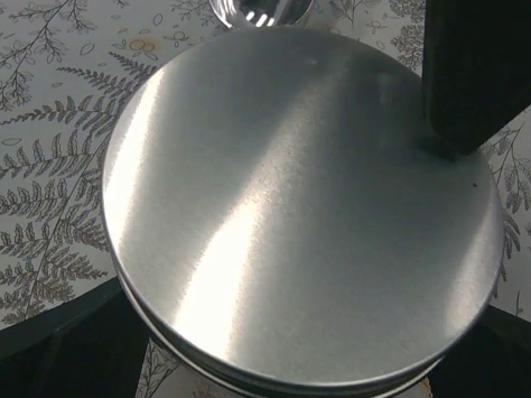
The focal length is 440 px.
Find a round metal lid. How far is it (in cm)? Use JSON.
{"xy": [303, 249], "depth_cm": 8.0}
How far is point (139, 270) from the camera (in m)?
0.075
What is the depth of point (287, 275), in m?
0.077
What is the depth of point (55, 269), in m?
0.177
